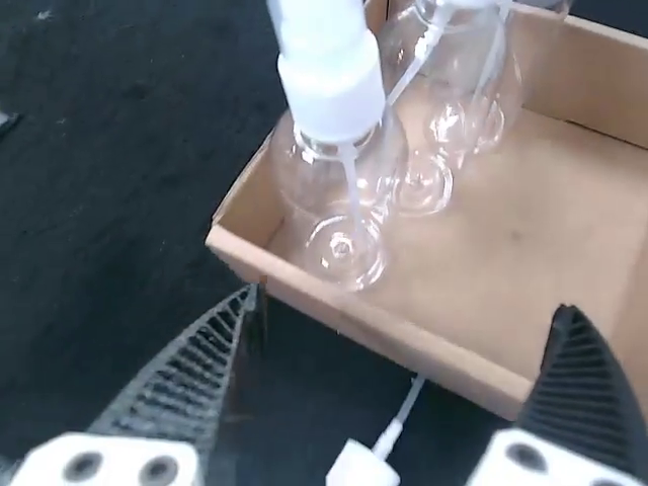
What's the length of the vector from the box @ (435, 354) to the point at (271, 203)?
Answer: Around 0.102m
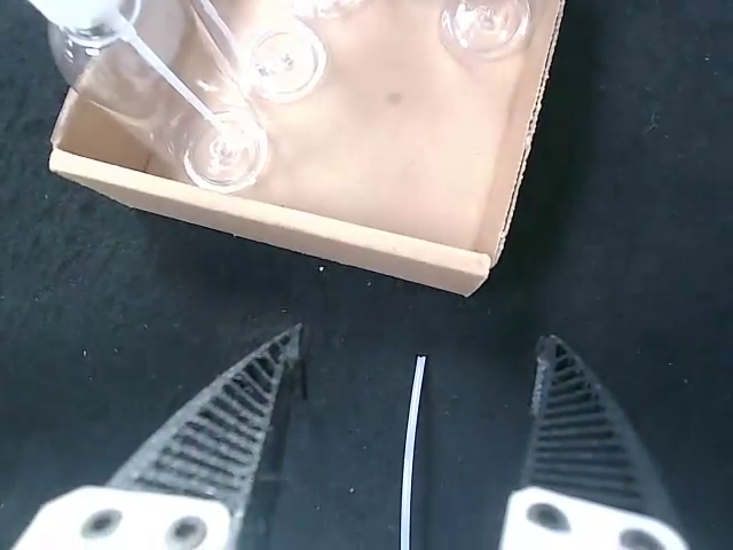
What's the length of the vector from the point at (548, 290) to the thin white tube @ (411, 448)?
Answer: Around 0.079m
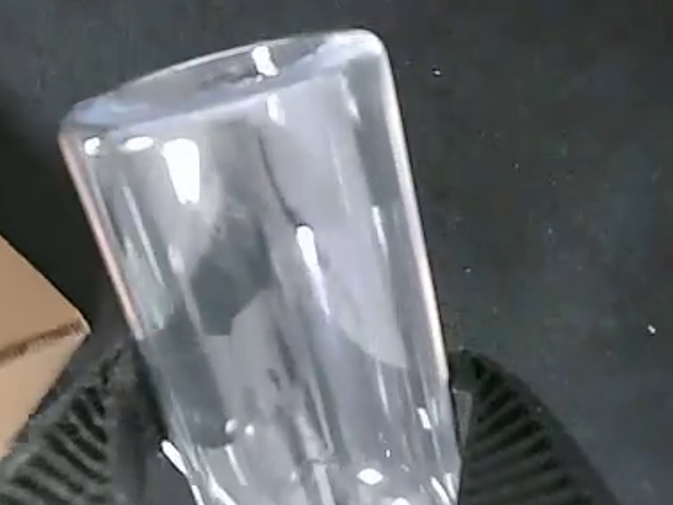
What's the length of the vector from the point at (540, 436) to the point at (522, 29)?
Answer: Around 0.115m
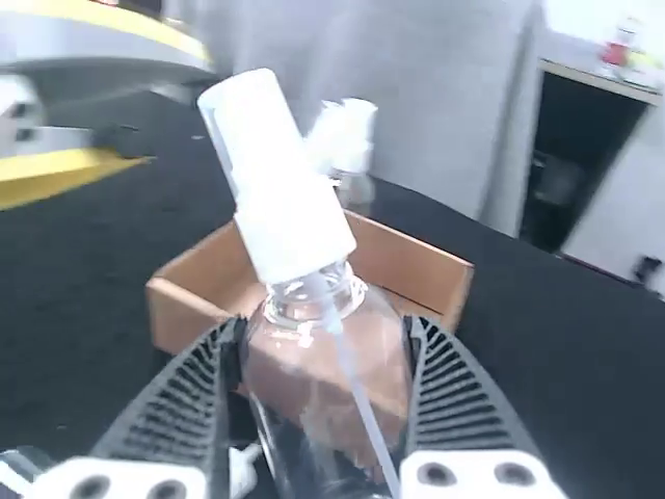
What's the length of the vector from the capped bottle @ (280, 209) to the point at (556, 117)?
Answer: Around 1.720m
